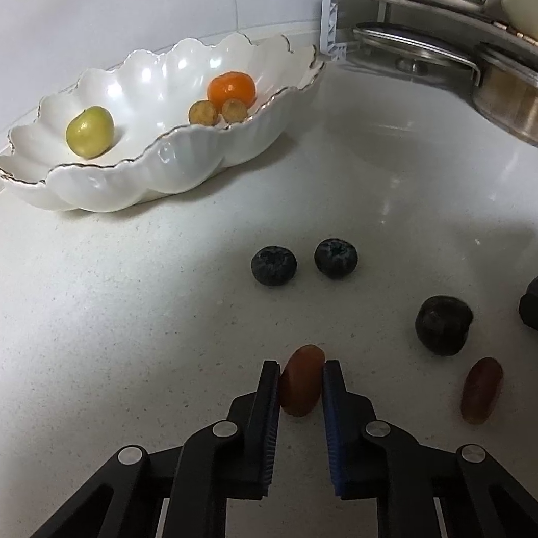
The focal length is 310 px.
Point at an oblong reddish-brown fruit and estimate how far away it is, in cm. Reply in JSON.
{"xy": [301, 386], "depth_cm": 11.5}
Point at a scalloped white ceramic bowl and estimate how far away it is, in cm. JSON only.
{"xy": [161, 168], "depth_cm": 13.9}
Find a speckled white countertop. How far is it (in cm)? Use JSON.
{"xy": [74, 331], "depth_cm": 14.3}
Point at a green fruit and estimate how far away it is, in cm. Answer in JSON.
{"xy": [90, 131], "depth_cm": 19.9}
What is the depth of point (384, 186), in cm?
20.9
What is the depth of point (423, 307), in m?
0.137
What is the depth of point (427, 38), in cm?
38.4
